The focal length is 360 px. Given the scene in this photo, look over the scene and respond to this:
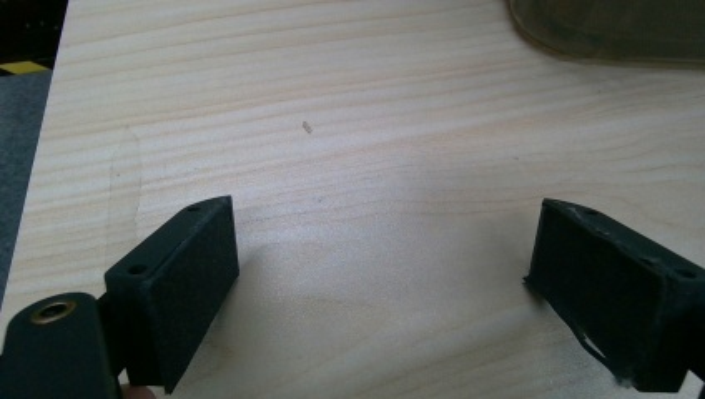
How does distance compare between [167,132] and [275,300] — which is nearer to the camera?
[275,300]

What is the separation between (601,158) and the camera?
0.119m

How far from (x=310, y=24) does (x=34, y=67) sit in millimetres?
1293

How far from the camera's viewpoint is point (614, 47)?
0.457 feet

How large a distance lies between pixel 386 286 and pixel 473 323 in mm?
25

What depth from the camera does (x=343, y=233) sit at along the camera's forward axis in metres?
0.108

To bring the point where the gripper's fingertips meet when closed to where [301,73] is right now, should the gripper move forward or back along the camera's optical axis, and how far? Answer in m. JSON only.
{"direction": "forward", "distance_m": 0.025}

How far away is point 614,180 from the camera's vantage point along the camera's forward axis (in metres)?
0.115

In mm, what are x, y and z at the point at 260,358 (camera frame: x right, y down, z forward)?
(-24, 41, 92)

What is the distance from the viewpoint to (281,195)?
114 mm

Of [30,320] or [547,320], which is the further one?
[547,320]

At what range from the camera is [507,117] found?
0.128 meters

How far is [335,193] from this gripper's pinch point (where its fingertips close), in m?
0.018

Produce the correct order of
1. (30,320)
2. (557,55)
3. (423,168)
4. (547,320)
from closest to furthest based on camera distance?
(30,320) → (547,320) → (423,168) → (557,55)

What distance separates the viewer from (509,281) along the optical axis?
0.330ft

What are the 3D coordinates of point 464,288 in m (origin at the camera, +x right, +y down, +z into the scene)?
(0.031, 0.025, 0.100)

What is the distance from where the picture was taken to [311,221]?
0.360 ft

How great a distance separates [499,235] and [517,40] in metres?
0.089

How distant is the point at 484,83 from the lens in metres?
0.136

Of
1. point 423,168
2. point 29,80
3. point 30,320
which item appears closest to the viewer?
point 30,320

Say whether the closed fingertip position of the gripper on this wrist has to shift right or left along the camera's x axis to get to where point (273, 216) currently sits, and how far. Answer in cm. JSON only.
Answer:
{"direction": "left", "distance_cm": 3.4}

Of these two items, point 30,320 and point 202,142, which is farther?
point 202,142

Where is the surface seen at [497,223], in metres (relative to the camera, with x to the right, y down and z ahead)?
(0.044, 0.007, 0.109)

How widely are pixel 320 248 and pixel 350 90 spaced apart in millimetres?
63

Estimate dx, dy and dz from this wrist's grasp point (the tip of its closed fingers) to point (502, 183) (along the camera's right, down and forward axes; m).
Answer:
(0.039, -0.013, 0.002)

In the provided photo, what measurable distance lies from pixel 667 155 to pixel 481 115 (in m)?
0.062
